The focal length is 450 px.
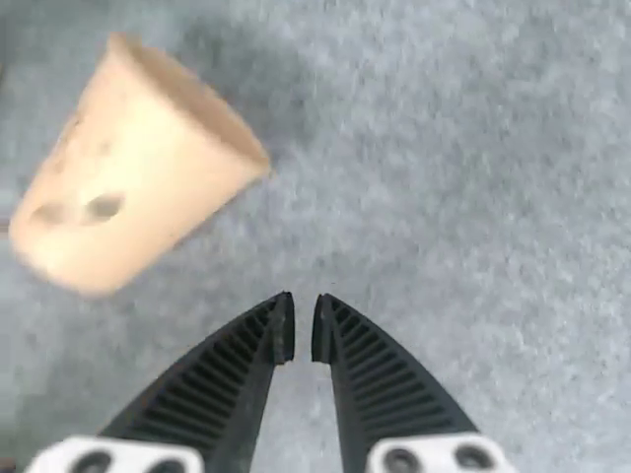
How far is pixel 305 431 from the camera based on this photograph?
0.285 meters

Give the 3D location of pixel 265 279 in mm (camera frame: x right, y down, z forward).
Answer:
(-26, 27, 252)

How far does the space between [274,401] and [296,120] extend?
16.9 centimetres

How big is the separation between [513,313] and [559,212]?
69mm

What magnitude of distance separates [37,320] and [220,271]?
97 mm

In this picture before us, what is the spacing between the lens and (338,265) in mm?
258

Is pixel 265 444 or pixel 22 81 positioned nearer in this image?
pixel 22 81

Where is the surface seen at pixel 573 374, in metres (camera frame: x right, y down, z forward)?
(0.181, 0.098, 0.309)

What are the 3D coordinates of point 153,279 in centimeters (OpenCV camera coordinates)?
(-8.5, 2.5, 24.0)

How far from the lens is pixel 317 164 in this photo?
9.34 inches

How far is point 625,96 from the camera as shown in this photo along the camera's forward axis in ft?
0.846

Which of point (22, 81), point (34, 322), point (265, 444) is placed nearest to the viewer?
point (22, 81)

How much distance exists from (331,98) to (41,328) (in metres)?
0.193

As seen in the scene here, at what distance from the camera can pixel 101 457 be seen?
0.072 metres

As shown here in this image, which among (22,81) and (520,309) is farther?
(520,309)

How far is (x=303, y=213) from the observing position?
0.244 m

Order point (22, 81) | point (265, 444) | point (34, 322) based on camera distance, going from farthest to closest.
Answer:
point (265, 444) > point (34, 322) > point (22, 81)

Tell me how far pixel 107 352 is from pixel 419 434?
0.693 ft

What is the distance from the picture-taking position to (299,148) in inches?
9.16

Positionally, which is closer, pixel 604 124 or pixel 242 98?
pixel 242 98

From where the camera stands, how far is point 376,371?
3.89 inches

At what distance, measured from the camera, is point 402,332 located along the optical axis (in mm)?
278

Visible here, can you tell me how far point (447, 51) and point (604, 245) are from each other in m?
0.162
